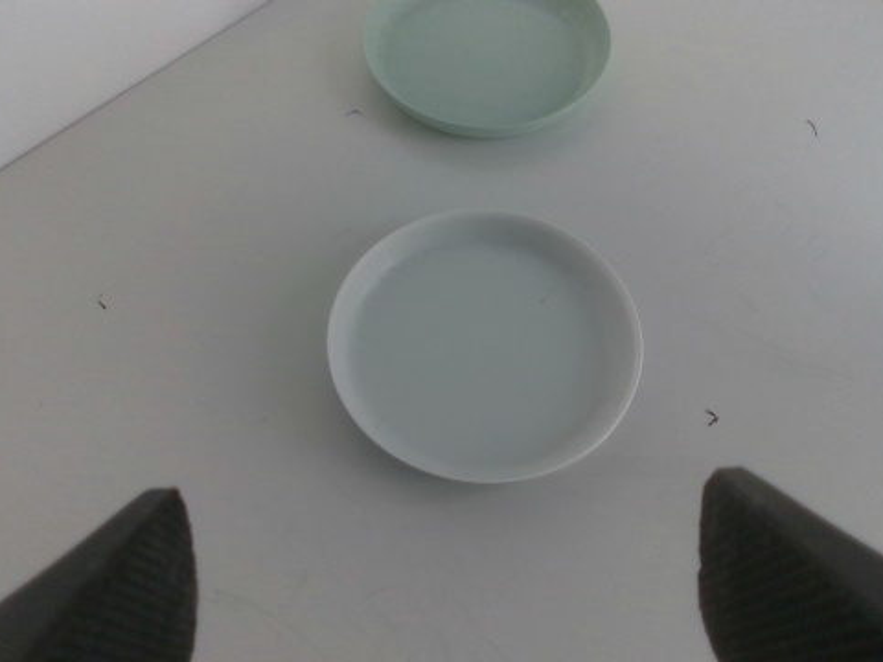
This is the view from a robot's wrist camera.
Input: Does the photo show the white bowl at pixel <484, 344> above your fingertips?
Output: yes
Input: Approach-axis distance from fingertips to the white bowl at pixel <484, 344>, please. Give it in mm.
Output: 392 mm
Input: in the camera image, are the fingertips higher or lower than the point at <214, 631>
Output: higher
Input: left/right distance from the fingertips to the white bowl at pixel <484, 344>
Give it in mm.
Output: 35 mm to the right
